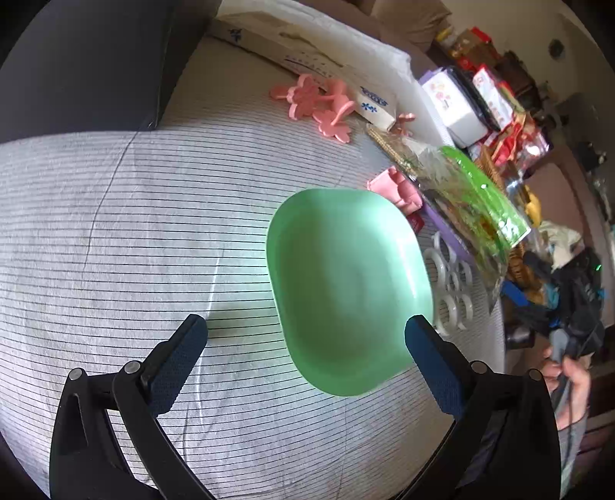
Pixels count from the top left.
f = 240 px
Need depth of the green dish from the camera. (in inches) 6.1
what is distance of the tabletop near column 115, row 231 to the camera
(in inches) 4.0
